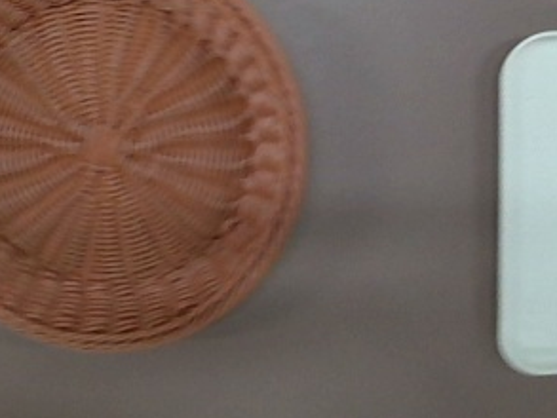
(1) If I'm looking through this camera, how far away is pixel column 33, row 78?
Solution: 53.3 centimeters.
(2) If I'm looking through this camera, how far away is pixel column 341, row 162?
Solution: 57.4 centimeters.
(3) If I'm looking through this camera, how far away is pixel column 96, row 268?
Solution: 56.4 centimeters.
(4) If I'm looking through this camera, how far away is pixel column 348, row 59?
Solution: 55.8 centimeters.
(5) If I'm looking through this camera, how far away is pixel column 25, row 116?
Solution: 53.9 centimeters.
(6) If I'm looking through this camera, how far away is pixel column 120, row 382?
Solution: 60.0 centimeters.
